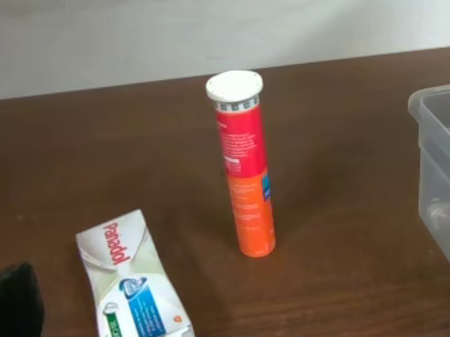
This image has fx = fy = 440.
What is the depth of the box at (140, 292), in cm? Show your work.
Physical size ≈ 4.5 cm
Endpoints: (96, 310), (169, 281)
Size in pixels = √((169 - 96)² + (310 - 281)²) = 79 px
Distance from the camera = focal length · physical size / size in pixels = 440 · 4.5 / 79 = 25.1 cm
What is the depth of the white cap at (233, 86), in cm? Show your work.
Physical size ≈ 3.4 cm
Endpoints: (205, 86), (261, 86)
Size in pixels = 261 - 205 = 56 px
Distance from the camera = focal length · physical size / size in pixels = 440 · 3.4 / 56 = 26.7 cm
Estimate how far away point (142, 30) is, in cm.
60.7
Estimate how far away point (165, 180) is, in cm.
42.6
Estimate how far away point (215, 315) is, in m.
0.288
